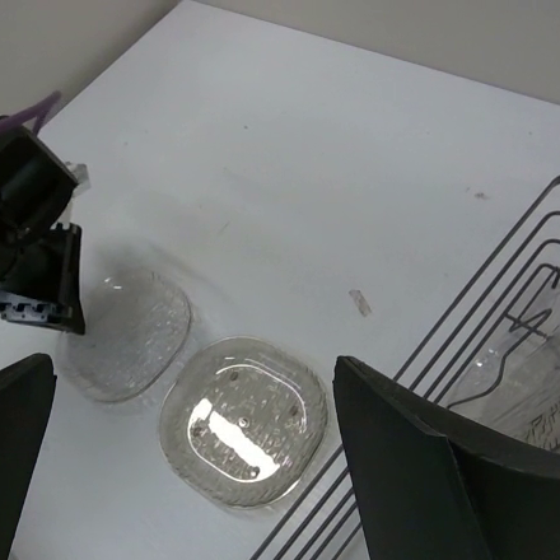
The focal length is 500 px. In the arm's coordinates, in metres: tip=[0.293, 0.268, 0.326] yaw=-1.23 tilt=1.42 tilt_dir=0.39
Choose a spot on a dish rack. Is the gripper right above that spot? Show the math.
Dish rack: at (558, 241)
Where the gripper would land: (307, 516)
Error right in the image: about 0.247 m
Error up in the image: about 0.222 m
Image right, in the arm's axes = (cos(yaw), sin(yaw)) = (cos(-1.23), sin(-1.23)) = (0.334, -0.942)
Image up, in the arm's axes = (-sin(yaw), cos(yaw)) = (0.942, 0.334)
Move = error right * image right + error up * image up = 0.247 * (0.334, -0.942) + 0.222 * (0.942, 0.334) = (0.292, -0.159) m
New position = tip + move = (0.293, 0.268) + (0.292, -0.159) = (0.585, 0.109) m
Distance to move = sqrt(0.292^2 + (-0.159)^2) = 0.332 m
Lined up (within 0.02 m)? 0.332 >= 0.02, so no
